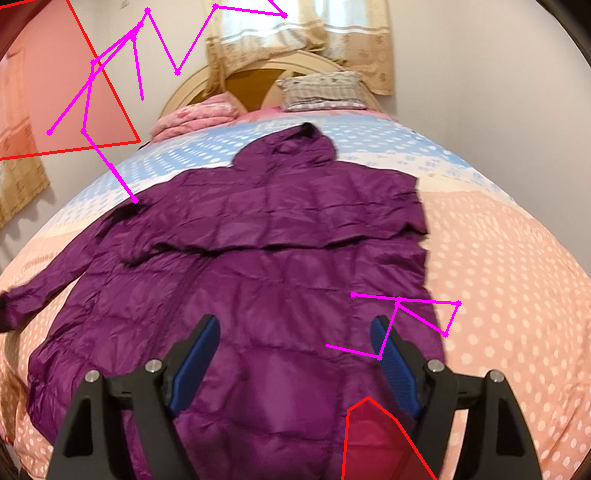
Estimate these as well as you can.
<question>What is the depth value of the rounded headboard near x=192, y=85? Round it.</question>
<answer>1.48 m.</answer>
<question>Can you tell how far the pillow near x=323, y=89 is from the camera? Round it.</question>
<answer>1.36 m.</answer>
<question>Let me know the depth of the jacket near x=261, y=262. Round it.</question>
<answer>0.21 m.</answer>
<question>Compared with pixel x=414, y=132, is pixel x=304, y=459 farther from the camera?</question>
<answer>No.</answer>
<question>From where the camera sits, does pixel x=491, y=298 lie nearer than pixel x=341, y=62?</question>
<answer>Yes.</answer>
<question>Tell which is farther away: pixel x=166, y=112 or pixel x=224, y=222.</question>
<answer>Pixel x=166, y=112.</answer>
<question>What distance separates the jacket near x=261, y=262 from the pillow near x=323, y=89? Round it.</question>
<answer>1.56 m.</answer>
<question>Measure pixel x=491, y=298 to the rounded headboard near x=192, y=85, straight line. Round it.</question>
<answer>2.12 m.</answer>
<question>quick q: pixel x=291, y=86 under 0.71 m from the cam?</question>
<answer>No.</answer>
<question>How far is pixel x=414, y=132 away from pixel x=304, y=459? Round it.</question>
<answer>1.08 m.</answer>
